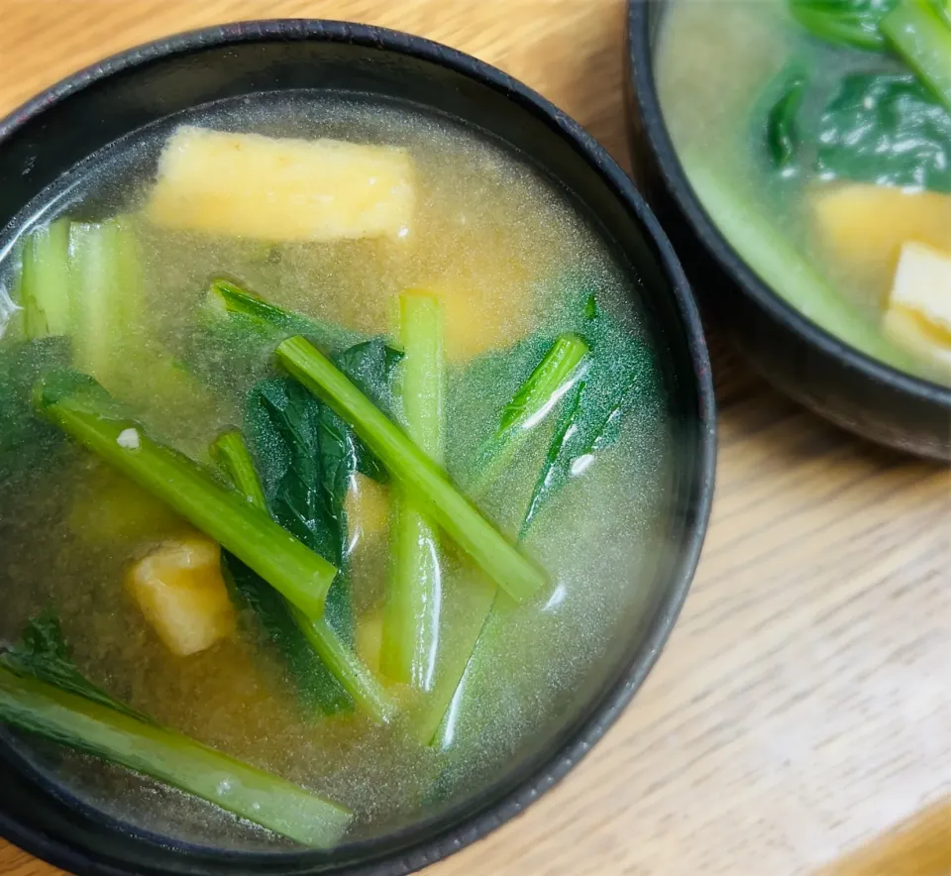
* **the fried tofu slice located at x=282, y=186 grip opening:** 15 mm
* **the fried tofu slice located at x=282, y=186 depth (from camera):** 189 mm
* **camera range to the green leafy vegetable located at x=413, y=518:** 176 mm
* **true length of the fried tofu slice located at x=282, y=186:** 37 mm
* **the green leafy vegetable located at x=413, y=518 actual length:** 51 mm
